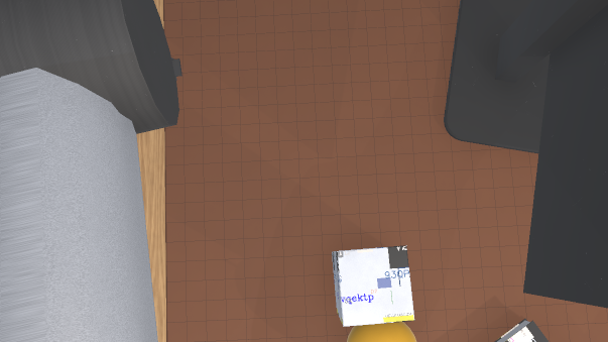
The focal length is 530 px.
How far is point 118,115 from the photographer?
0.297m

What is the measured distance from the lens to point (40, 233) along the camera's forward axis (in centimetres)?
24.4

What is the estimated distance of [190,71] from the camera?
683 mm

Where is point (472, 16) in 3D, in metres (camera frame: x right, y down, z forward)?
(0.213, -0.195, 0.677)

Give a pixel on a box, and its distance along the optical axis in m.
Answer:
(372, 286), 0.507 m

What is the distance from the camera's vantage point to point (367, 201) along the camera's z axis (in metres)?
0.654

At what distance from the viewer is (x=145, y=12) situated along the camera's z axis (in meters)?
0.332

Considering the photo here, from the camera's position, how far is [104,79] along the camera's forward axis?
0.283 meters

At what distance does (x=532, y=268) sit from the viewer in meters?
0.520

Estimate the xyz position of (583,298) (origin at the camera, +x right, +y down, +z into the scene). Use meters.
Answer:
(0.218, 0.099, 0.416)

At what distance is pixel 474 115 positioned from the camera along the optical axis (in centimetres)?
65.8
